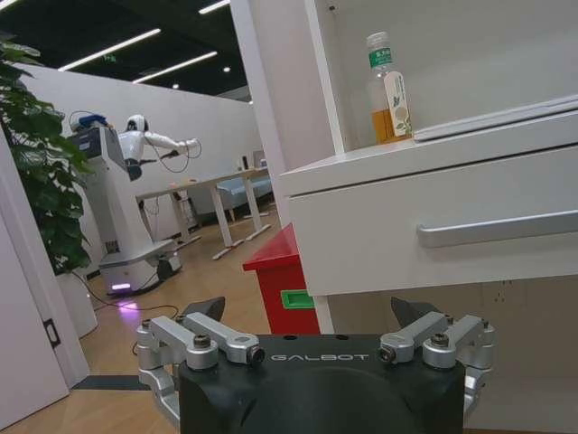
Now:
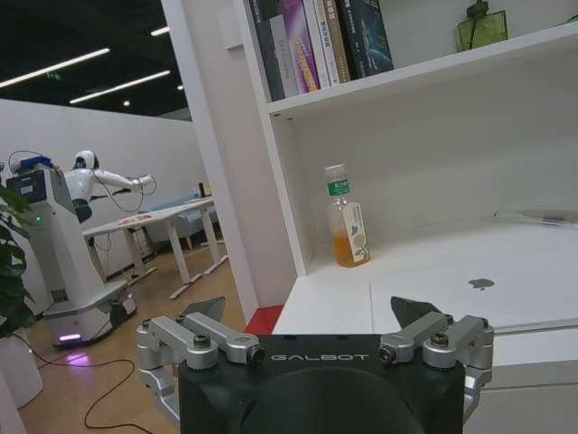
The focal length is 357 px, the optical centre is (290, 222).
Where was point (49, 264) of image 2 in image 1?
[103, 217]
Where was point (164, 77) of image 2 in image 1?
[212, 58]
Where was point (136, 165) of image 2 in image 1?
[184, 140]
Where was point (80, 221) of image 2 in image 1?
[131, 179]
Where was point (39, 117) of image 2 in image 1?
[96, 90]
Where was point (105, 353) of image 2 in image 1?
[152, 301]
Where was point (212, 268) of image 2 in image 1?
[254, 235]
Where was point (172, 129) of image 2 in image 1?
[218, 107]
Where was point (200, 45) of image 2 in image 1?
out of view
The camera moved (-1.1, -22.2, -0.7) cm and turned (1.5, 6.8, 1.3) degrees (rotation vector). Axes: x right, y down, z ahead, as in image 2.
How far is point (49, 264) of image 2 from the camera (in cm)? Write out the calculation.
In image 1: (103, 217)
Lens distortion: small
Without the rotation = (103, 217) rotated by (-1.5, -6.8, -1.3) degrees = (45, 231)
Shift in y = 231 - 264 = -33 px
Pixels from centre = 231 - 222 = 9 px
Depth = (focal length * move down - pixels from centre * move ahead) / shift = (357 * (-22.2) - 9 * (-0.7)) / (-33) = (-7925.4 - (-6.3)) / (-33) = -7919.1 / (-33) = 240.0 cm
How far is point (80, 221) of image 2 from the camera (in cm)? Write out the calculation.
In image 1: (131, 179)
Lens distortion: small
Without the rotation = (131, 179) rotated by (-1.5, -6.8, -1.3) degrees = (77, 190)
Shift in y = 190 - 221 = -31 px
Pixels from centre = 190 - 222 = -32 px
Depth = (focal length * move down - pixels from centre * move ahead) / shift = (357 * (-22.2) - (-32) * (-0.7)) / (-31) = (-7925.4 - 22.4) / (-31) = -7947.8 / (-31) = 256.4 cm
